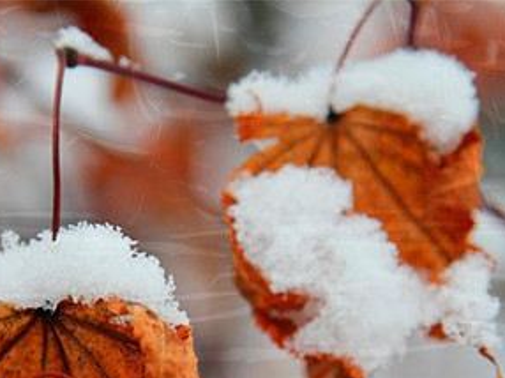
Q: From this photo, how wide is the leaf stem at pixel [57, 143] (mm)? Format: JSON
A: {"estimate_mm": 1}
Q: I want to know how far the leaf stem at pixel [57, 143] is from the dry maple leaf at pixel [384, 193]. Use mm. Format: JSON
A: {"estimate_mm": 48}
